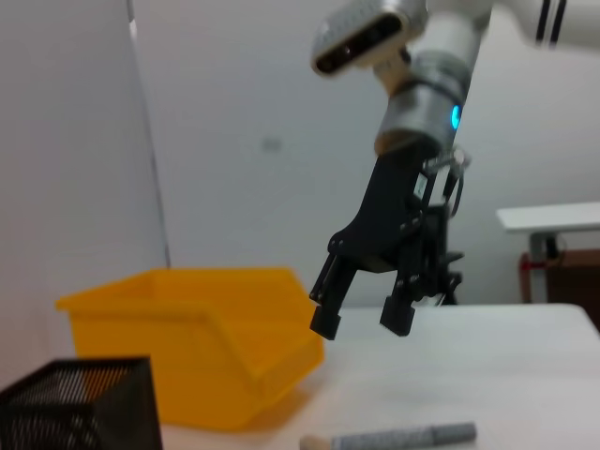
What's the camera depth reading for the glue stick at (403, 437)? Round it.
=> Depth: 0.43 meters.
I'm about to grab the trash can at (188, 328). How wide is it? Round it.
=> I'd put it at 0.24 meters.
